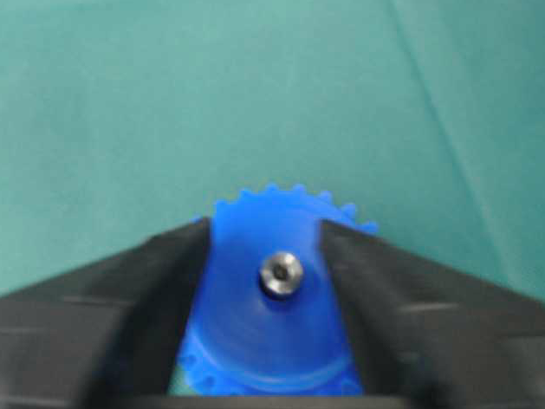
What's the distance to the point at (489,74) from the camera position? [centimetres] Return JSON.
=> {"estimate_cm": 24.7}
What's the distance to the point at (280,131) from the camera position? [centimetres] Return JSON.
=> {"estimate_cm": 24.0}
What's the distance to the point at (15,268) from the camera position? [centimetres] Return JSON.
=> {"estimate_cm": 21.9}
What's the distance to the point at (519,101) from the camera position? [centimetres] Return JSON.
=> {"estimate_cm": 24.0}
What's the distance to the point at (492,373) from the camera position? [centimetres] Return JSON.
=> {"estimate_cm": 7.9}
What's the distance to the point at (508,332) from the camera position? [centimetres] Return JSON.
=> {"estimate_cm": 8.5}
